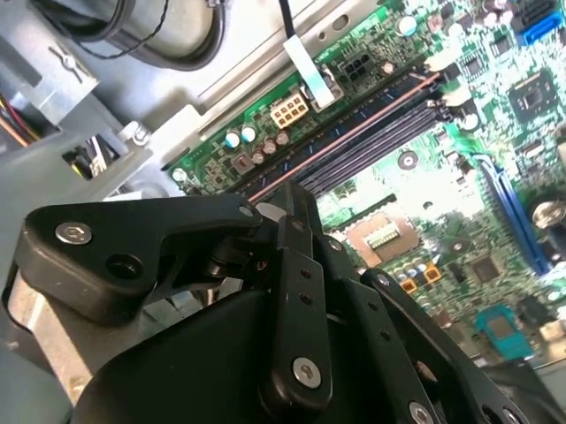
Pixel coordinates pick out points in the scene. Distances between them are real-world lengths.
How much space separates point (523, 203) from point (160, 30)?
0.241 metres

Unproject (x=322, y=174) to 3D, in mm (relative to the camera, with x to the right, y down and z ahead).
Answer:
(24, -22, 207)

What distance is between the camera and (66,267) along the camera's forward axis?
0.062m

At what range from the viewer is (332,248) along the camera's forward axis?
122mm

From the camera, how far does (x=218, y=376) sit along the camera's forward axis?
0.062 m

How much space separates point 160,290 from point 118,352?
0.028 meters

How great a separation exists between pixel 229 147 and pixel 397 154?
0.099 m

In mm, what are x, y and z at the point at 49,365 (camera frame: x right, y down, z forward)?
(-48, 32, 71)

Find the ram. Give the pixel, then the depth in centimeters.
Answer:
[345,136], 16.8 centimeters

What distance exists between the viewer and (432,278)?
241 mm

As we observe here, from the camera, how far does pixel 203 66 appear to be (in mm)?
193

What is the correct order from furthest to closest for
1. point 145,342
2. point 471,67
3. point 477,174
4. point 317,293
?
point 477,174 > point 471,67 > point 317,293 > point 145,342

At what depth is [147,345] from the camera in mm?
61

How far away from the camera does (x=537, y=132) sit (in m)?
0.198

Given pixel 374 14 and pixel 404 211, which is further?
pixel 404 211

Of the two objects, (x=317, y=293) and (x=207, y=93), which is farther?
(x=207, y=93)

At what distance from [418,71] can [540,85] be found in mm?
75

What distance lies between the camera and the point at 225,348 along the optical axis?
0.223 feet
